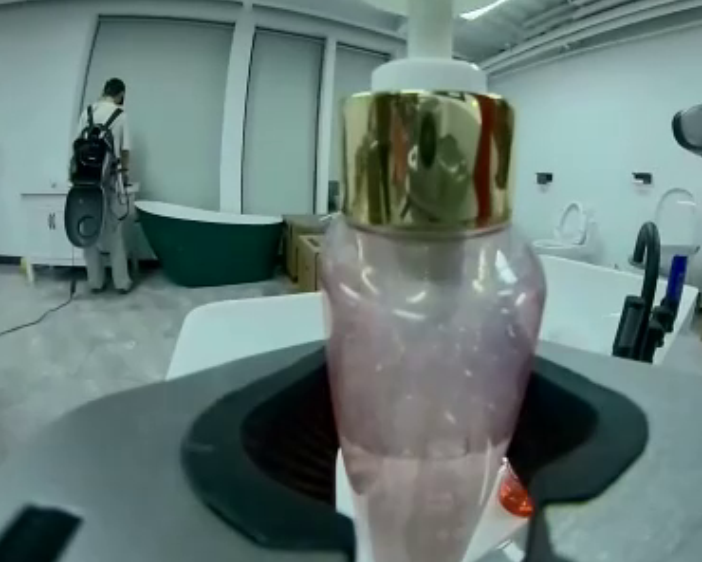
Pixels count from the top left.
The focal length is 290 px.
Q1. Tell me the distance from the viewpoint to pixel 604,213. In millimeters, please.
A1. 2194 mm

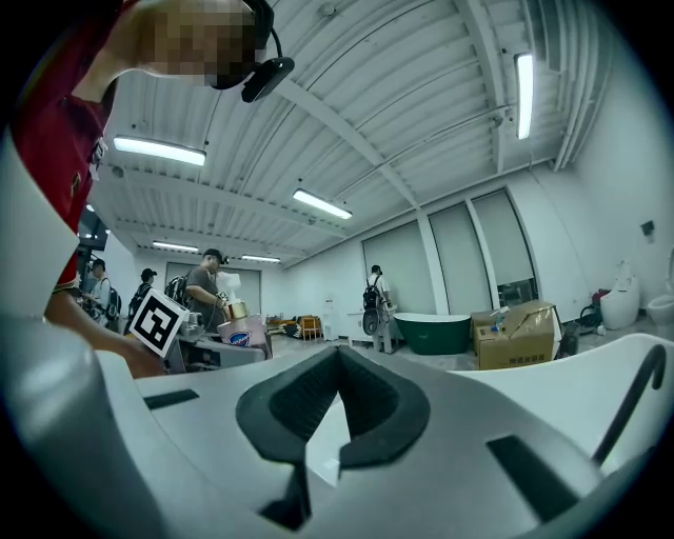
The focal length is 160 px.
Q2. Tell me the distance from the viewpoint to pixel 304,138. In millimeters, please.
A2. 1645 mm

